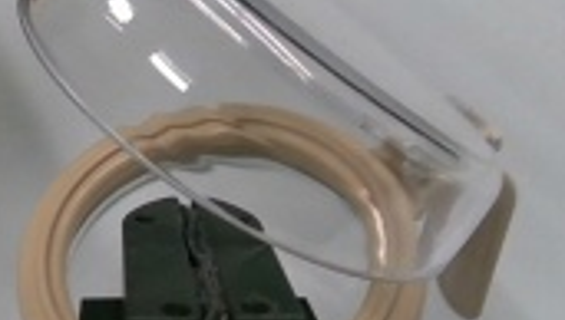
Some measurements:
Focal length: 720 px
between the point at (527,123) and the point at (170,272) which is further from camera -> The point at (527,123)
Roughly how far is the point at (503,305) from the point at (527,123) in the actual scene? Roughly is fine. Spell it out. -> Eight centimetres
From where this photo was taken, how far away is the point at (470,103)? Roughly is fine. Spell it out. -> Thirty centimetres
how far the point at (18,146) from the point at (470,103)
Roughly is fine. Spell it out. -> Eighteen centimetres
How far off is the point at (408,28) from the point at (550,255)? Roughly is fine. Spell it out. -> Twelve centimetres
Of the point at (503,305) and the point at (408,28), is the latter farther from the camera? -> Yep
